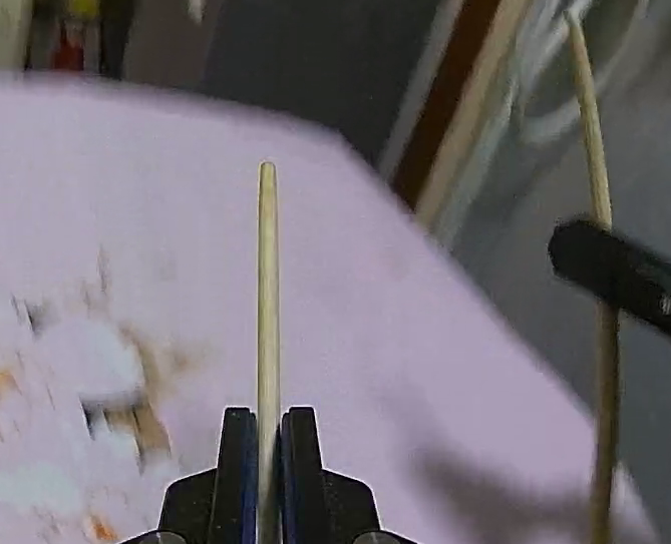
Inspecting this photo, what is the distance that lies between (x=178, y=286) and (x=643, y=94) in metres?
0.803

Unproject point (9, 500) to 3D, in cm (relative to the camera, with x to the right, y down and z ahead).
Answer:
(-10.3, 7.5, 16.9)

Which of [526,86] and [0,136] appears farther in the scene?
[526,86]

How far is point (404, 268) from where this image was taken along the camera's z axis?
382 millimetres

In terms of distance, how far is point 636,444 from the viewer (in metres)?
0.808

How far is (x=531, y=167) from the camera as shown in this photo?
101.3cm

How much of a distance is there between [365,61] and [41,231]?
106.8 cm

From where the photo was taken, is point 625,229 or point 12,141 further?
point 625,229

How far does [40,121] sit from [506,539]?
367 mm

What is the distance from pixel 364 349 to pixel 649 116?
0.734 metres

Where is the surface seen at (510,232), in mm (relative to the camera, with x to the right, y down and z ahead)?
(310, -68, 1060)

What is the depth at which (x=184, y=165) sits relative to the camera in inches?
15.35

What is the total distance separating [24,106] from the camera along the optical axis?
1.236 ft

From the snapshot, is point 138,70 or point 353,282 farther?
point 138,70

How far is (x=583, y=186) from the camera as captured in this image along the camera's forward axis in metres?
0.929

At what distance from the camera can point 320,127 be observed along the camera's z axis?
1.291 m

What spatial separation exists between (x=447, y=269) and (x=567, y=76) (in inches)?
26.52

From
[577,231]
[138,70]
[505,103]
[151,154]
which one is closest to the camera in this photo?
[577,231]

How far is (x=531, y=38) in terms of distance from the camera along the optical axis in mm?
881

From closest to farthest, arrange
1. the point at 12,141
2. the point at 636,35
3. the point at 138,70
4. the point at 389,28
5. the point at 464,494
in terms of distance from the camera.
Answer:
the point at 464,494, the point at 12,141, the point at 636,35, the point at 389,28, the point at 138,70

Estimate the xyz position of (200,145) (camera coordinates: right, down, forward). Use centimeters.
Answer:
(-9.4, -8.9, 42.1)

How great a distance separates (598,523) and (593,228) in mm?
87

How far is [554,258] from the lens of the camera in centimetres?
17.0
